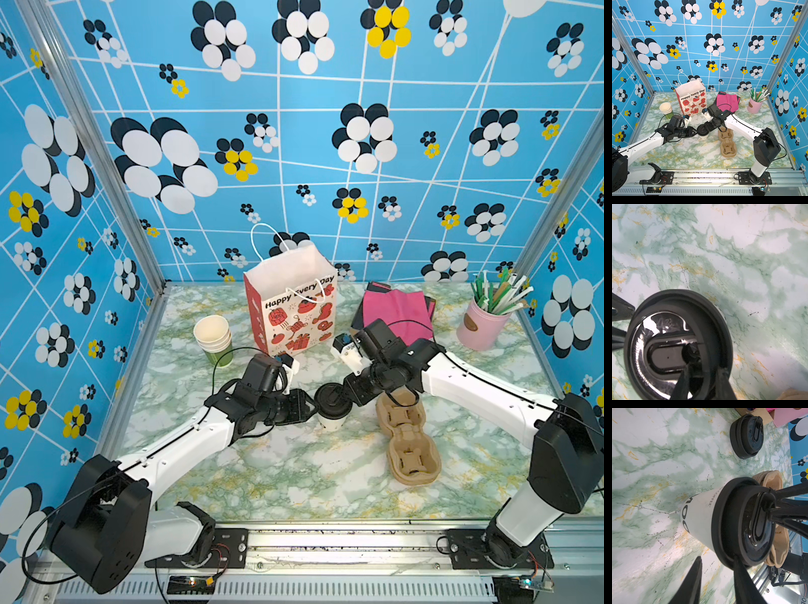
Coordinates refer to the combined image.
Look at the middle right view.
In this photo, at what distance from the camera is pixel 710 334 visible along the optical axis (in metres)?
0.097

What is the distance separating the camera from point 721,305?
214 mm

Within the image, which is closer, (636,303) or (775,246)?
(775,246)

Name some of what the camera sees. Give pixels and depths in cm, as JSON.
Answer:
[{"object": "black round plastic sip lid", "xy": [677, 306], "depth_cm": 9.7}]

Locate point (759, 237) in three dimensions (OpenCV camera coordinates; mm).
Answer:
(67, -84, 199)

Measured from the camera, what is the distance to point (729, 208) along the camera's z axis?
0.206 metres

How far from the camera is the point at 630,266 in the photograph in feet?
0.803

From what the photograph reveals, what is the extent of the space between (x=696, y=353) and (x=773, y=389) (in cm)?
16.0

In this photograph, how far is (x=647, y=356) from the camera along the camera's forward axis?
0.338ft

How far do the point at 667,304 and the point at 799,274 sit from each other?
17.4 centimetres

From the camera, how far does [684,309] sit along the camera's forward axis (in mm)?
96

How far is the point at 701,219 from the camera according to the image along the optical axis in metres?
0.215

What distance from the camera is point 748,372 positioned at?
21.0 centimetres

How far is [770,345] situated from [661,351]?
6.09 inches

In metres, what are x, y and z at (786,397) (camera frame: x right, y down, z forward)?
(0.075, 0.089, 0.156)

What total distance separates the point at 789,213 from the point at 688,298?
18.0 centimetres

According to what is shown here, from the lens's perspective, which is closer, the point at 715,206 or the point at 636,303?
the point at 715,206
